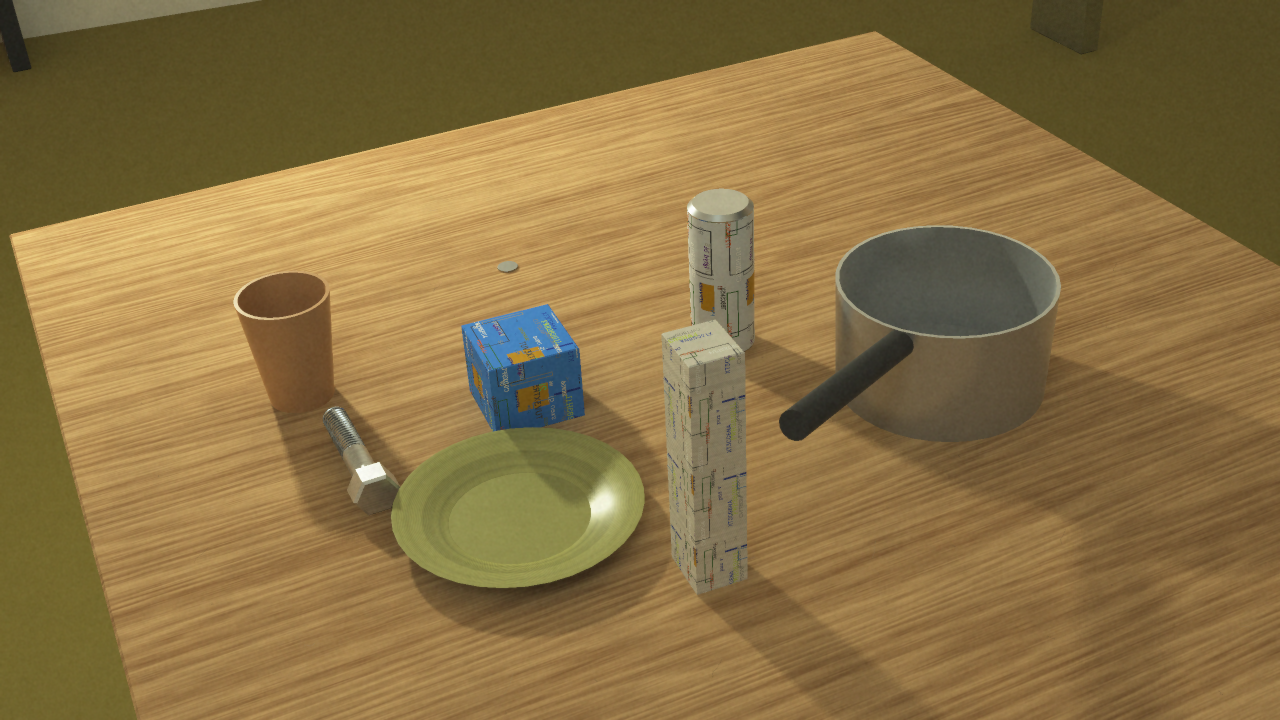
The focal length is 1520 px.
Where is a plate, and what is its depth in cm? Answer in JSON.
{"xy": [517, 507], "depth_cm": 110.5}
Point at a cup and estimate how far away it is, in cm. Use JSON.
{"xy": [291, 339], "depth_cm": 117.8}
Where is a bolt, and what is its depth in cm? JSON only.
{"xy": [365, 473], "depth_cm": 110.3}
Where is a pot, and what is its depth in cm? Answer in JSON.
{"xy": [935, 368], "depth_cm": 111.6}
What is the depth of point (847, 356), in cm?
117.3
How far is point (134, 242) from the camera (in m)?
1.48
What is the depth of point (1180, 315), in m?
1.28
